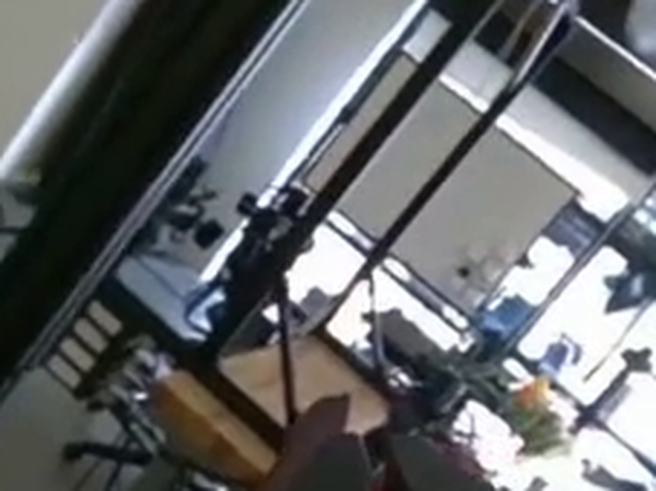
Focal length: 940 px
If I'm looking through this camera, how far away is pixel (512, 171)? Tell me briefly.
Depth: 4.66 meters.
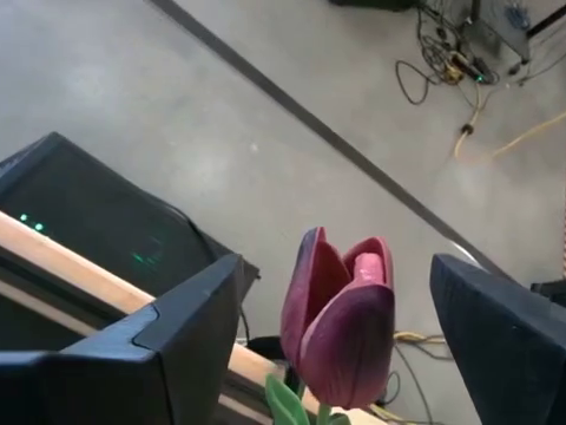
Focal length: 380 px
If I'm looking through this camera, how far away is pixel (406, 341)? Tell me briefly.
Depth: 1.50 meters.
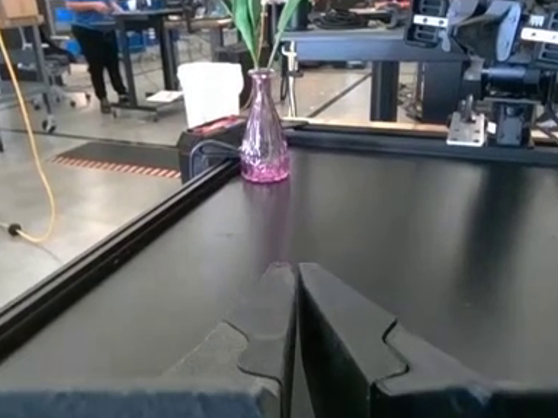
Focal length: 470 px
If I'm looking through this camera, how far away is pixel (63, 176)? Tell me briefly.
Depth: 3.09 meters.
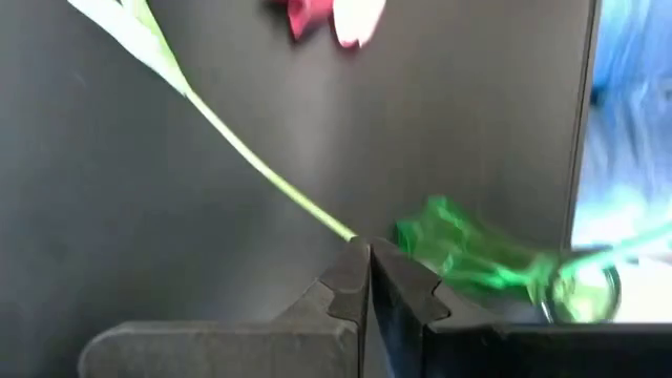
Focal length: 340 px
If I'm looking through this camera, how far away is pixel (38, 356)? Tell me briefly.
Depth: 0.21 meters.
